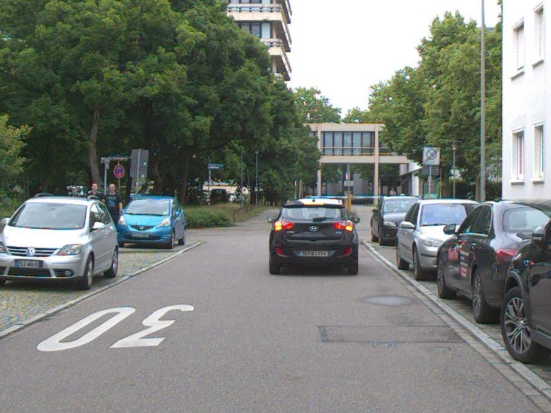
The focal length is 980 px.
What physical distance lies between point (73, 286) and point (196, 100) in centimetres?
3470

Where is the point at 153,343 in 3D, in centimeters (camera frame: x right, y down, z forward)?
(-129, 139, 1060)

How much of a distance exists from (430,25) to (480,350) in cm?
6723

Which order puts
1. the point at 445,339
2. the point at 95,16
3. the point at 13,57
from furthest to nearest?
1. the point at 13,57
2. the point at 95,16
3. the point at 445,339

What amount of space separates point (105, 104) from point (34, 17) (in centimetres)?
532

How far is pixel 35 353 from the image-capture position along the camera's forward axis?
33.7ft

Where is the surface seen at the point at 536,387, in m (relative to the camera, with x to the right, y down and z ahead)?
(2.11, 1.40, 7.89)

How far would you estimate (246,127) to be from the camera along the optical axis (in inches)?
2108

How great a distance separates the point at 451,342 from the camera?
33.6 ft

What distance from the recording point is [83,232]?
17.8 meters

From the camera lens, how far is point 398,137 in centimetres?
7436

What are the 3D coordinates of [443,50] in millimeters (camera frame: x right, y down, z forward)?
(11678, -10346, 67778)

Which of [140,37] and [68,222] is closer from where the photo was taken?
[68,222]

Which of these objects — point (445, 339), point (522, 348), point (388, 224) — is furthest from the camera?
point (388, 224)

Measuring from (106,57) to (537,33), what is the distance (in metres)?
25.1

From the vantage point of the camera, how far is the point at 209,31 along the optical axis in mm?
52101

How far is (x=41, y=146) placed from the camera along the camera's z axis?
5305 cm

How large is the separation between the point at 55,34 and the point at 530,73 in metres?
24.5

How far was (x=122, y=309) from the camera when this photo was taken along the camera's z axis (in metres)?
14.2

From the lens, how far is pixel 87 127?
180 feet

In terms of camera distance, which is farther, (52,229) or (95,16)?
(95,16)

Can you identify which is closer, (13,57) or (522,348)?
(522,348)

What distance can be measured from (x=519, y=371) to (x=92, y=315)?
6699 mm
